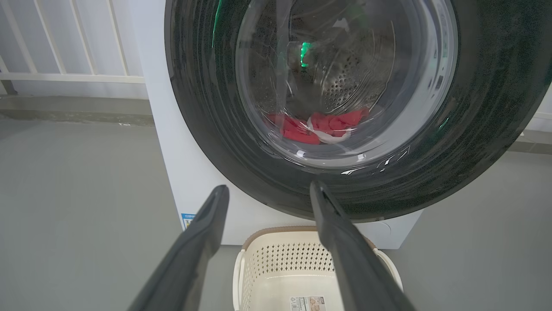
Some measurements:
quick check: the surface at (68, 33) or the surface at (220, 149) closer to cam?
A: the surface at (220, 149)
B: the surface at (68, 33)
A

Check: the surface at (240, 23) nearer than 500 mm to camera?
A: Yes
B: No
A

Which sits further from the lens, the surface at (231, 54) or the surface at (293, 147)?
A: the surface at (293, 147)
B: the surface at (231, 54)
A

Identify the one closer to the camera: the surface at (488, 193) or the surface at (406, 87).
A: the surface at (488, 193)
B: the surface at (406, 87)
B

